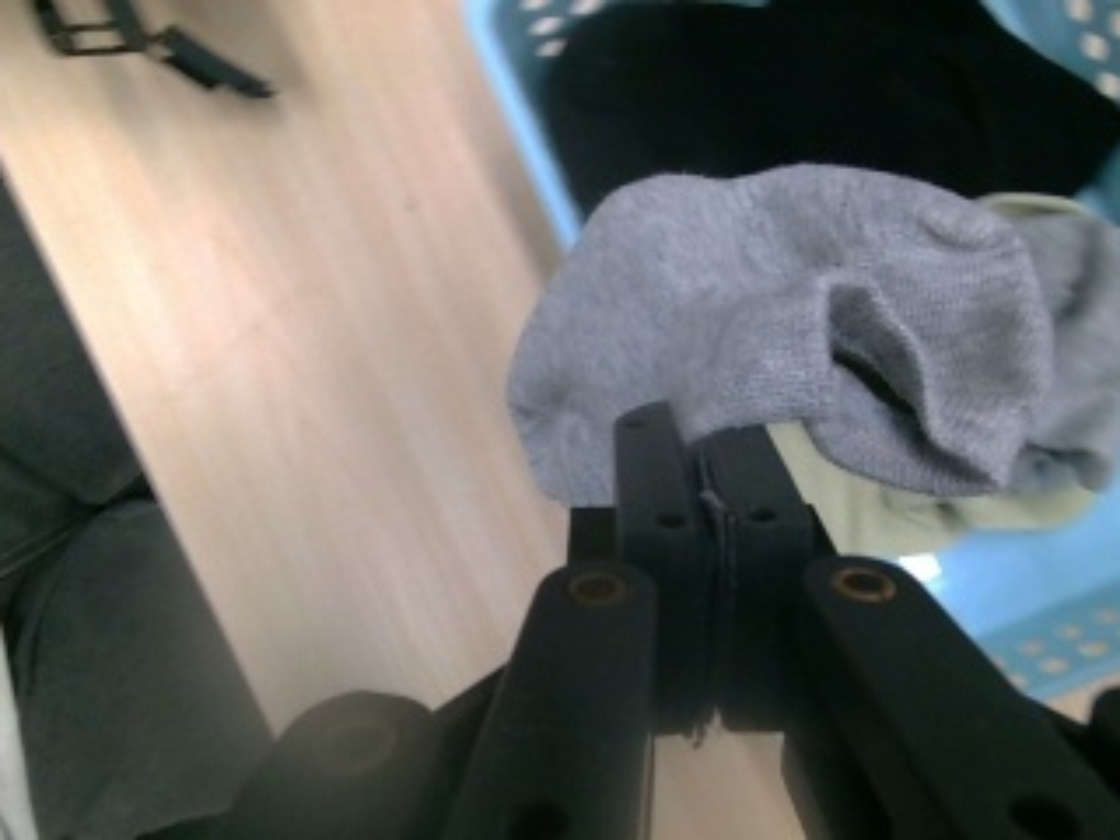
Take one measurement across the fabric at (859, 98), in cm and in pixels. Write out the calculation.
True size ≈ 20.0 cm
Edges: (544, 110), (1093, 90)
Apparent size = √((1093 - 544)² + (110 - 90)²) = 549 px
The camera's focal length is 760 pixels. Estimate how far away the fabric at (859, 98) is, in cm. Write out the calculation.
Depth = focal length · true size / apparent size = 760 · 20.0 / 549 = 27.7 cm
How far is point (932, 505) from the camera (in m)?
0.295
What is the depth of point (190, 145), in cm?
31.2
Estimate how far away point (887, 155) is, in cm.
28.6
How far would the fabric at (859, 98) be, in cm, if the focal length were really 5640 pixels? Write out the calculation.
Depth = focal length · true size / apparent size = 5640 · 20.0 / 549 = 205.5 cm
